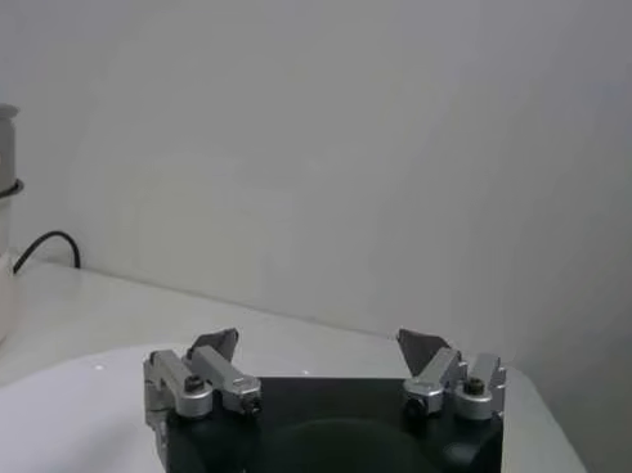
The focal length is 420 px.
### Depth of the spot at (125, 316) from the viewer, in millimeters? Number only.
481

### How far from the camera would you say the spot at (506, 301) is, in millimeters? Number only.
502

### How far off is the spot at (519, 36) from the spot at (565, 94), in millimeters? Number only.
77

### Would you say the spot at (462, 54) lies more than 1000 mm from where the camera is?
No.

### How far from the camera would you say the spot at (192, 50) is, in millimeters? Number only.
512

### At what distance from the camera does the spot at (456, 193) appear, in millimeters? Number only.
487

